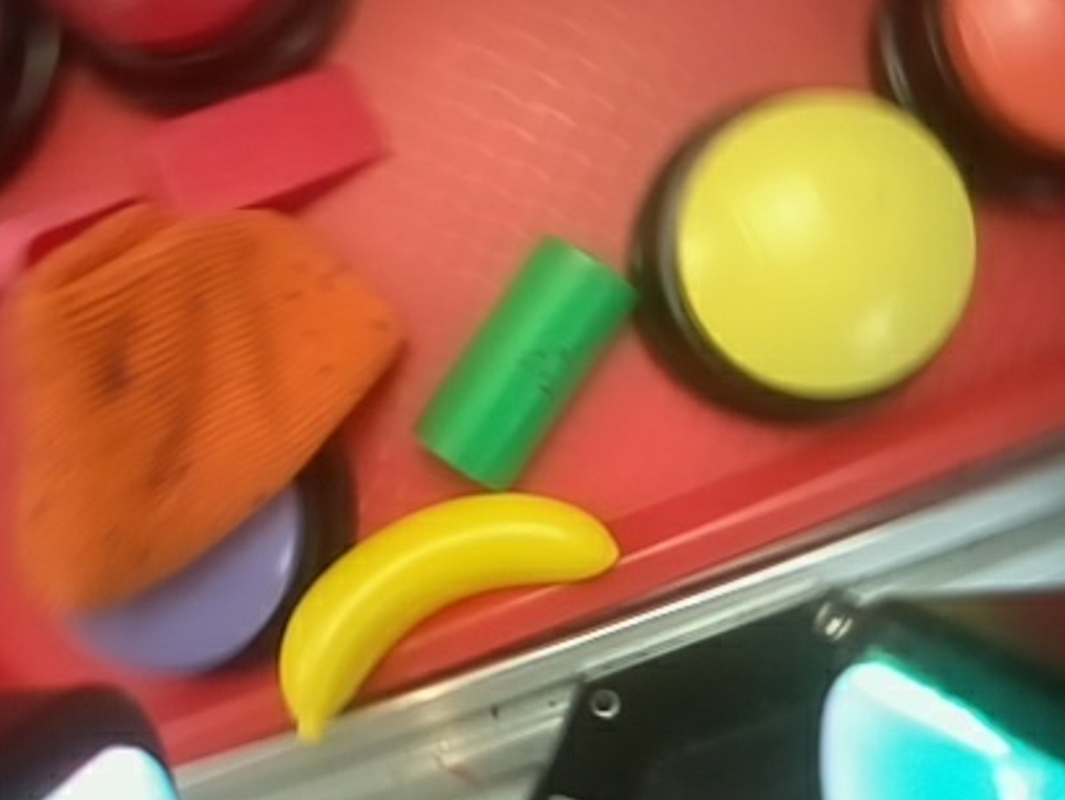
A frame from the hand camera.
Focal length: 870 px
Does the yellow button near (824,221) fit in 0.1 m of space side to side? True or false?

true

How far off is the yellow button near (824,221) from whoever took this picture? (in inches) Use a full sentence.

Measured from the camera, the yellow button near (824,221) is 7.7 in away.

